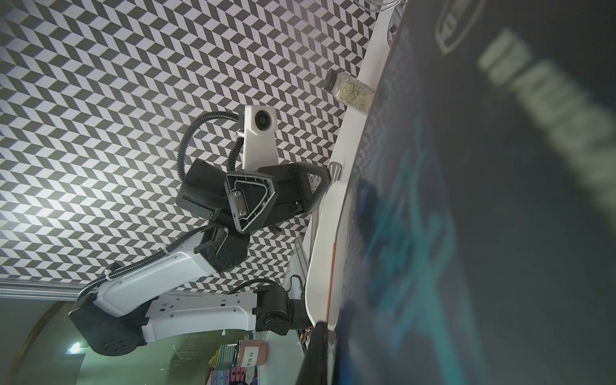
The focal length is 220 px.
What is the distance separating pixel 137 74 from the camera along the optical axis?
51.3cm

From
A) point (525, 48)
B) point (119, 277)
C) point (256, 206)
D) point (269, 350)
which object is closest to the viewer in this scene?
point (525, 48)

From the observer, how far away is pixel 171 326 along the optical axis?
0.40 metres

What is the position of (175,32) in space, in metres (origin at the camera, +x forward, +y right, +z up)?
(0.508, -0.333, 0.364)

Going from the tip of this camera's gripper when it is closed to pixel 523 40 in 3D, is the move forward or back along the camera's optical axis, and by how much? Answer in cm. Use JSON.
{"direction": "back", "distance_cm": 5.3}

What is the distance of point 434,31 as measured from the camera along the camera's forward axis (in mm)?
61

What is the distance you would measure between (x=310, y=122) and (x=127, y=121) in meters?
0.47

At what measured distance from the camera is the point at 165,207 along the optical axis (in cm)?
63.4

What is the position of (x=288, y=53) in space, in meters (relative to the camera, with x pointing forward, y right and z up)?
(0.588, -0.078, 0.368)

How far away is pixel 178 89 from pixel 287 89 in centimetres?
28.0

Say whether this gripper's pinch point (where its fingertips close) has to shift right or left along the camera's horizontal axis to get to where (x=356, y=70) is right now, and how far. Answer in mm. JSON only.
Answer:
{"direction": "right", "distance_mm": 121}

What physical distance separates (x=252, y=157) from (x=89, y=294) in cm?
35.0

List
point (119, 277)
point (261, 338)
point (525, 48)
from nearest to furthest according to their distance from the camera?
point (525, 48) < point (119, 277) < point (261, 338)

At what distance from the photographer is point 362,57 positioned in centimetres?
64.1

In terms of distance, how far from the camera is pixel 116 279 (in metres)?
0.35

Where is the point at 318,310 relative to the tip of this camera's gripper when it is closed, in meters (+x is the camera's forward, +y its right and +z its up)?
(0.288, 0.001, -0.135)

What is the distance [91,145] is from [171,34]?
0.32 meters

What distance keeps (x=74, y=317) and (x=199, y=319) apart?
6.84 inches

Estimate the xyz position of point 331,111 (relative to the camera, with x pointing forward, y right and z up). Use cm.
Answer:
(67.6, 4.6, 25.2)

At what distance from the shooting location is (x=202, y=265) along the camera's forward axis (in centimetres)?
33.5

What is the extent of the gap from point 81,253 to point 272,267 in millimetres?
551

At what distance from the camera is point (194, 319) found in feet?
1.34

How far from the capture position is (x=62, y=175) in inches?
21.10

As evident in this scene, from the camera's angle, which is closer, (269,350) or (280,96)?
(269,350)

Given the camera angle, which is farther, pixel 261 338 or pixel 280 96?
pixel 261 338

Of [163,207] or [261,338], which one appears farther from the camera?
[261,338]

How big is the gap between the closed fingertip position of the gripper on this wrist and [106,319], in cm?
44.2
